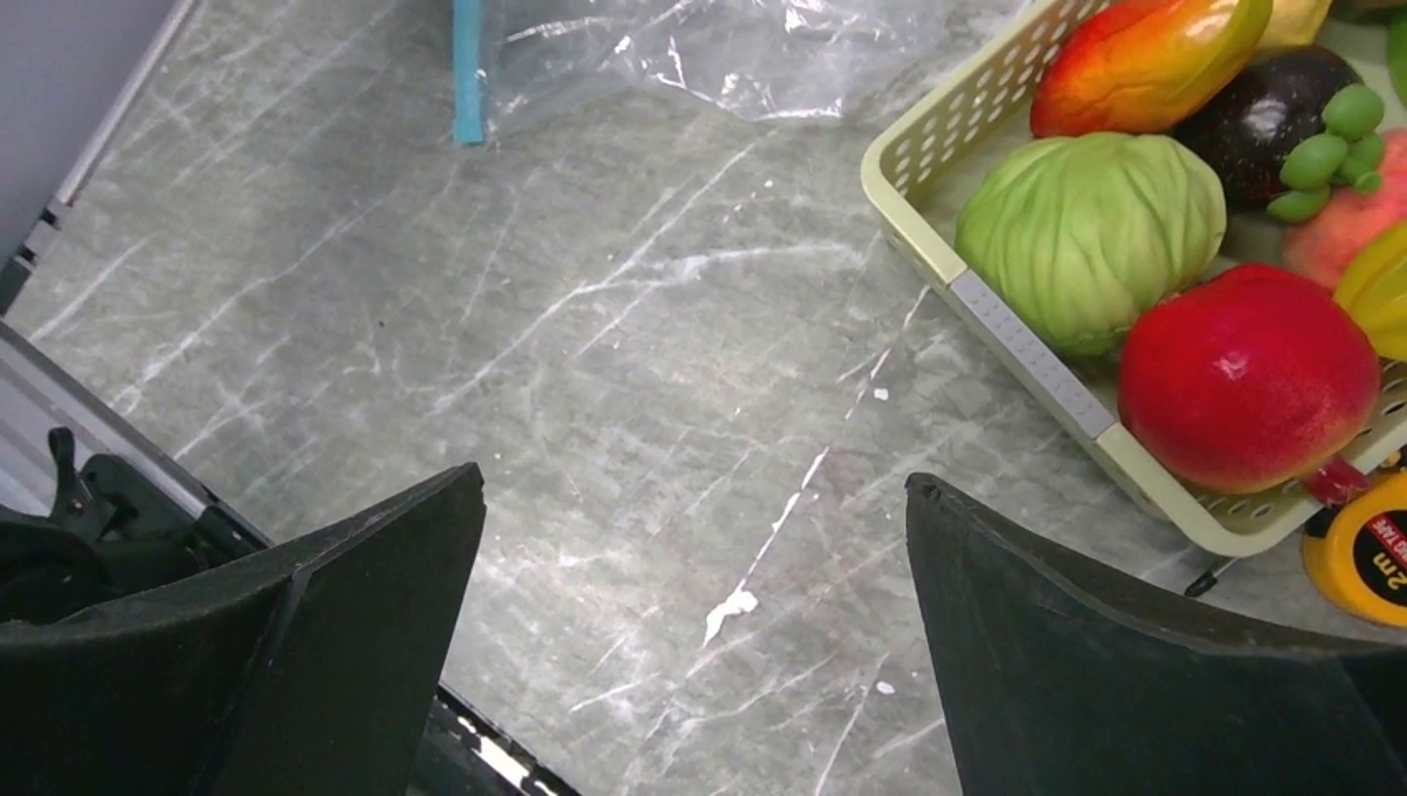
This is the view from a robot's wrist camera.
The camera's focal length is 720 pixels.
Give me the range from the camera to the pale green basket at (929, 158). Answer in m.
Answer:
Somewhere near 0.336 m.
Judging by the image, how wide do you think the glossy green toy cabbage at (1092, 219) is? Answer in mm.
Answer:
I'd estimate 87 mm.
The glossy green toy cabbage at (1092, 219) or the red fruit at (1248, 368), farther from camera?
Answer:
The glossy green toy cabbage is farther.
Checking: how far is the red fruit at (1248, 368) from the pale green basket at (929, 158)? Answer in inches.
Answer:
Roughly 6.5 in.
